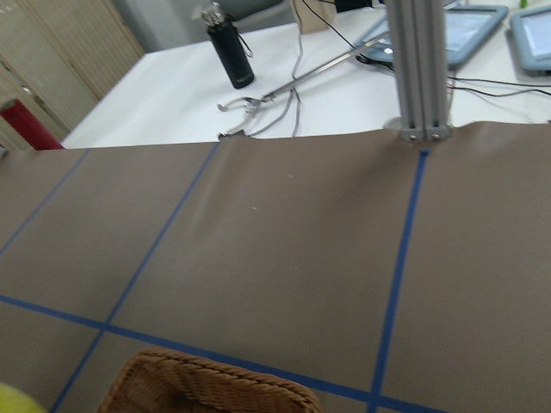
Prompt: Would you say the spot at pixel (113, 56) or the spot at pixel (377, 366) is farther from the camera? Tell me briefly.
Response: Probably the spot at pixel (113, 56).

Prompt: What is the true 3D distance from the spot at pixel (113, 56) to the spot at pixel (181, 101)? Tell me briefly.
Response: About 45.7 inches.

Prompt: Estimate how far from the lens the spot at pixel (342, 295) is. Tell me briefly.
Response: Its depth is about 19.0 inches.

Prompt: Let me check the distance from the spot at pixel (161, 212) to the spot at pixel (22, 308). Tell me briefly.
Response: Around 11.3 inches, point to point.

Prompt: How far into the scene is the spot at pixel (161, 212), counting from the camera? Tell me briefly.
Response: The camera is 28.1 inches from the spot at pixel (161, 212).

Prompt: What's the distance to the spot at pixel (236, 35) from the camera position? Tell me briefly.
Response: Approximately 41.9 inches.

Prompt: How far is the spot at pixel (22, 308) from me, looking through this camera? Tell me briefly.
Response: The depth is 27.0 inches.

